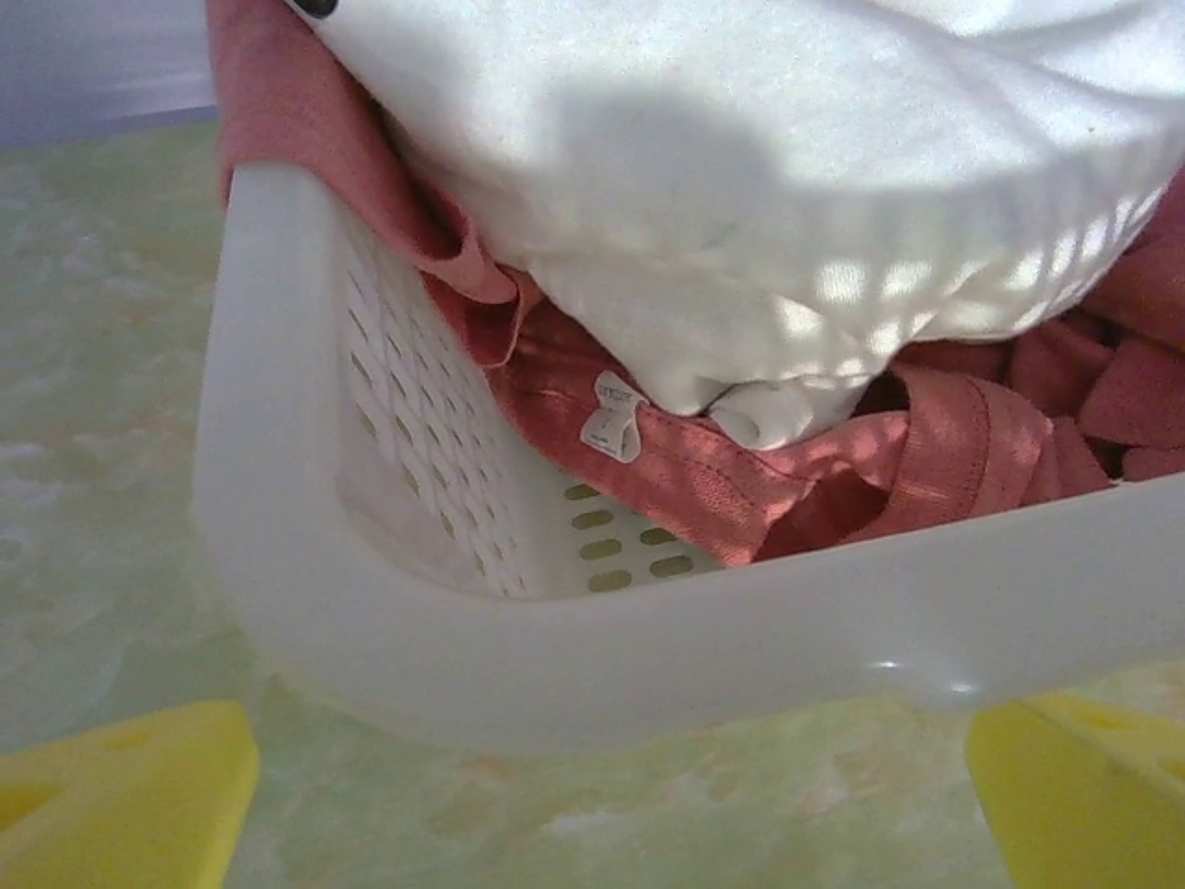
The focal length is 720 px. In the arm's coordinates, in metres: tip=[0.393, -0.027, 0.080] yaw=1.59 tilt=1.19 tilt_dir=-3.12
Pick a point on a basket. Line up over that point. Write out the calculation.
Basket: at (373, 613)
Going straight down, the gripper lands at: (611, 728)
Gap right in the picture ≈ -0.021 m
Gap up in the picture ≈ -0.003 m
Picture right, in the arm's axes = (cos(yaw), sin(yaw)) = (cos(1.59), sin(1.59)) = (-0.019, 1.000)
Picture up, in the arm's axes = (-sin(yaw), cos(yaw)) = (-1.000, -0.019)
Move = gap right * picture right + gap up * picture up = -0.021 * (-0.019, 1.000) + (-0.003) * (-1.000, -0.019) = (0.003, -0.021) m
New position = tip + move = (0.393, -0.027) + (0.003, -0.021) = (0.396, -0.048) m
Distance to move = sqrt(0.003^2 + (-0.021)^2) = 0.021 m
Already lined up (within 0.02 m)? 0.021 >= 0.02, so no
